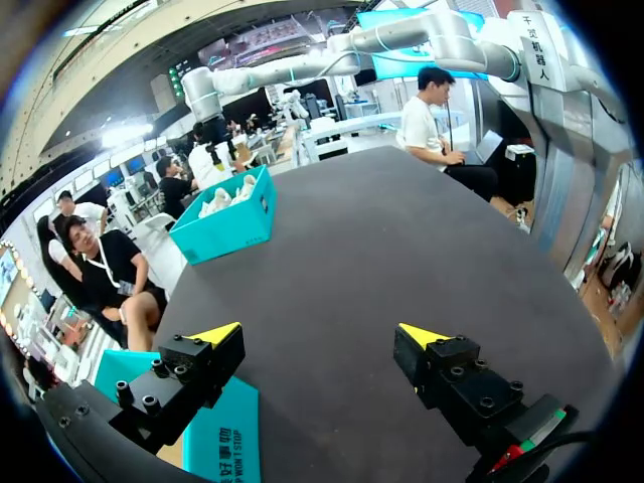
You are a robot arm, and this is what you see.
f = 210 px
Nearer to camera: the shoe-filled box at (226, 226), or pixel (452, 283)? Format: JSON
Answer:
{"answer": "pixel (452, 283)"}
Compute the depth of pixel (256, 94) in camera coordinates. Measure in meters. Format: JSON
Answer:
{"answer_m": 5.160}
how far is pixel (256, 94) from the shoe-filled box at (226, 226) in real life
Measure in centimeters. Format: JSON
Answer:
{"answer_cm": 678.4}
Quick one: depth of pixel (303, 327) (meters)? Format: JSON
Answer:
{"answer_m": 0.351}
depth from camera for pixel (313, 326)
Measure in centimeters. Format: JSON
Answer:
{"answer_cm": 34.9}
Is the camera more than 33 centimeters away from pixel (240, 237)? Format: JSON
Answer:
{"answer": true}
